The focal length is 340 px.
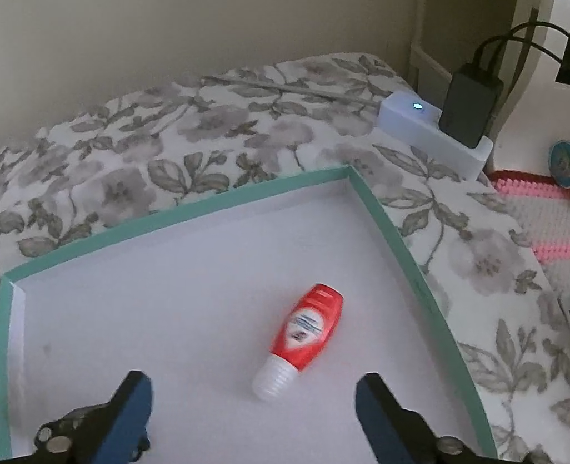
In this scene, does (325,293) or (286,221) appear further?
(286,221)

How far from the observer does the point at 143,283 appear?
234 mm

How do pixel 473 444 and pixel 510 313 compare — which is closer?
pixel 473 444

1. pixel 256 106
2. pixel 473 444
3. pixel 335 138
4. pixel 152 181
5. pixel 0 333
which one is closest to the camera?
pixel 473 444

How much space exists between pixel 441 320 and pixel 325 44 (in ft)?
1.476

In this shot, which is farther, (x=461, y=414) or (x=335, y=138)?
(x=335, y=138)

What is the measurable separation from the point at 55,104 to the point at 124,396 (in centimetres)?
50.8

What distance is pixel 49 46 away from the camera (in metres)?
0.350

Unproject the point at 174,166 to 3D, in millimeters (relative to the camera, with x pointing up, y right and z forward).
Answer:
(62, -100, 301)

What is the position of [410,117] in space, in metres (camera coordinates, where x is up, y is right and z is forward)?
(0.116, 0.125, 0.310)

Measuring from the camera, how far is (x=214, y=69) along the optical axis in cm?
46.3

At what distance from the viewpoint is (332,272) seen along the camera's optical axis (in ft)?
0.773

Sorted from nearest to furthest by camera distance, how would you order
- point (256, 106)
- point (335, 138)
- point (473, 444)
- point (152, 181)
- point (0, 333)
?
1. point (473, 444)
2. point (0, 333)
3. point (152, 181)
4. point (335, 138)
5. point (256, 106)

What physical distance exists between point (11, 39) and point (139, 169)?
337 mm

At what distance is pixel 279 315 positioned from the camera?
8.56 inches

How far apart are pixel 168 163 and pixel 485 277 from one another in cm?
29.0

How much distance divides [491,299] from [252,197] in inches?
7.82

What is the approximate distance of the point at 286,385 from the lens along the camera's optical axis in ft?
0.578

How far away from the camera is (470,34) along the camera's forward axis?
383 millimetres

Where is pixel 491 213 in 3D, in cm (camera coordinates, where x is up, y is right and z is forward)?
(2.3, 19.1, 27.4)

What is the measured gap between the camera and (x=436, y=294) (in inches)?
8.96

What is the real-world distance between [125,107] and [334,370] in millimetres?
400

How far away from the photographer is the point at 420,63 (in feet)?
1.596
